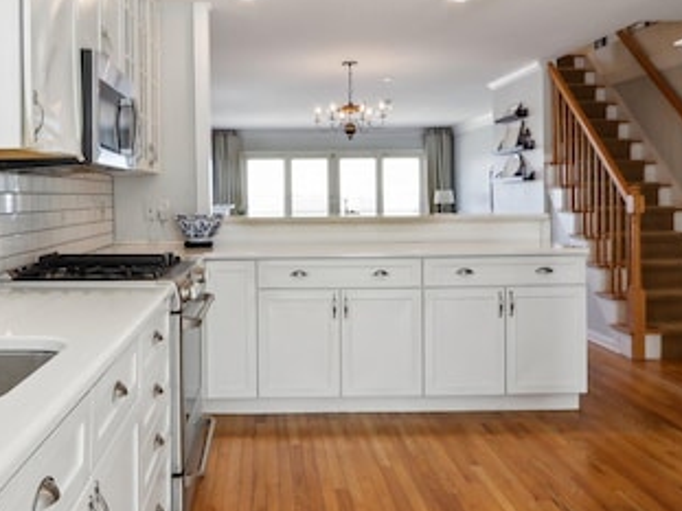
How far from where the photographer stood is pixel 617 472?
10.1 ft

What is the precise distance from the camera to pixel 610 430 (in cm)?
360

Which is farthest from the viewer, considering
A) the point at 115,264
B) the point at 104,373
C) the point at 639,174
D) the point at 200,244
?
the point at 639,174

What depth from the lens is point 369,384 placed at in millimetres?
3718

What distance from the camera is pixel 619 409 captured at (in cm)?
399

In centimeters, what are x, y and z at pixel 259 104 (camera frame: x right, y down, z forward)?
(-107, -198, 882)

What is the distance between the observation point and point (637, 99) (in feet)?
21.5

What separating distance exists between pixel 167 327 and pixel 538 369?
2262mm

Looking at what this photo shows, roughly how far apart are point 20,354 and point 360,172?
11.2 metres

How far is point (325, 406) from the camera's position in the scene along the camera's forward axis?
3.76m

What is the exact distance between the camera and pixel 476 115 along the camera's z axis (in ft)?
34.7

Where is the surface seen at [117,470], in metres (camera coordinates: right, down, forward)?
(-0.48, 0.46, 1.47)

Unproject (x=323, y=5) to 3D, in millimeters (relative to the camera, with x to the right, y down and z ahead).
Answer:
(-119, -1588, 4279)

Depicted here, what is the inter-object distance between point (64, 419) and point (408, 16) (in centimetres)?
414

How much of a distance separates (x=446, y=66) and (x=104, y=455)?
5964 mm

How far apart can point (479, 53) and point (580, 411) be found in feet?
11.0

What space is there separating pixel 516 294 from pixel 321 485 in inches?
60.8

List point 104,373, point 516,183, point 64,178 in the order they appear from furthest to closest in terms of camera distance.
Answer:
point 516,183 > point 64,178 > point 104,373

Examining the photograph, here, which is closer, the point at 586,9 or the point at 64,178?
the point at 64,178

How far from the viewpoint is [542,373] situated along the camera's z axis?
3815mm

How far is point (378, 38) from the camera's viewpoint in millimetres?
5293

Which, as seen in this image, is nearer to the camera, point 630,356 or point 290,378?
point 290,378

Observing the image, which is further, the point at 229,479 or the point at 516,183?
the point at 516,183
